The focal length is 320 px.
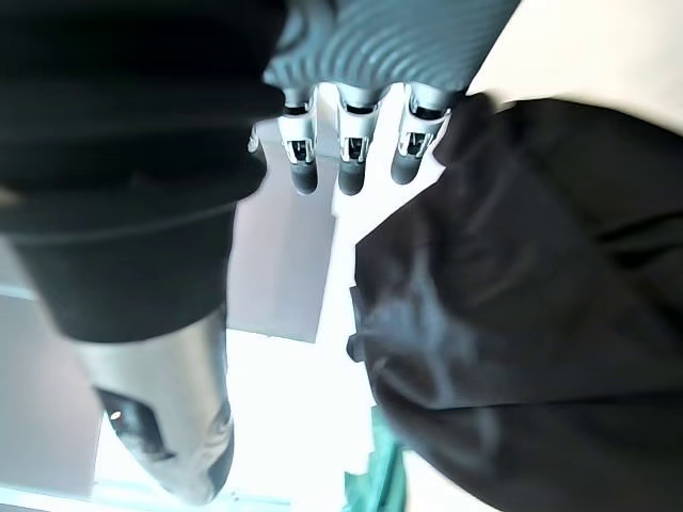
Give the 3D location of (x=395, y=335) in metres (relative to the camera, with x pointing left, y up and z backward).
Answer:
(-0.069, -0.074, -0.357)

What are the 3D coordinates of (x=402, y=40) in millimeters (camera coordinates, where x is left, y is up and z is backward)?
(-15, 49, -69)

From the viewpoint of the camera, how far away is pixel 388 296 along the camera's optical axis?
37.9cm

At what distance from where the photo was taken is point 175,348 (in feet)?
0.22

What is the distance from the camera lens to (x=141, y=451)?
2.91 inches

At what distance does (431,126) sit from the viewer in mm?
126

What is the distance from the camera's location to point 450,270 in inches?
11.91

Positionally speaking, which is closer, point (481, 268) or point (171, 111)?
point (171, 111)

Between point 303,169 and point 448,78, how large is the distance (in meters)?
0.10

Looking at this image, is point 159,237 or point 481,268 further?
point 481,268

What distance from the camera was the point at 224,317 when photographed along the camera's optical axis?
0.249ft

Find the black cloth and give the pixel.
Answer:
[522, 308]

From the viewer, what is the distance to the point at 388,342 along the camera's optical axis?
36.7 centimetres

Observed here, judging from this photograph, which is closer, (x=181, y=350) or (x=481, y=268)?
(x=181, y=350)

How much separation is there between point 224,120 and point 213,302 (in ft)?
0.12

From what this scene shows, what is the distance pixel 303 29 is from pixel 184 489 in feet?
0.37

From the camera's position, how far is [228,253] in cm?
6.7

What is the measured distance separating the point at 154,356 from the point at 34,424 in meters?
1.75
